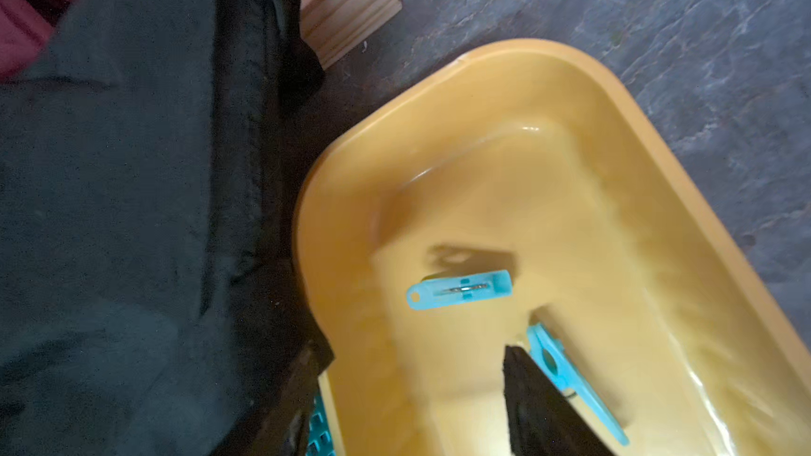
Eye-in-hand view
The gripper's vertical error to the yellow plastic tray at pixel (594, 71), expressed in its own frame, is 71 mm up.
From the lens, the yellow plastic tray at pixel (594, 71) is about 121 mm away.
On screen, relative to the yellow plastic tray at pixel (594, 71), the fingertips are lower.
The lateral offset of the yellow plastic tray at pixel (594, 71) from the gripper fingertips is 71 mm right.
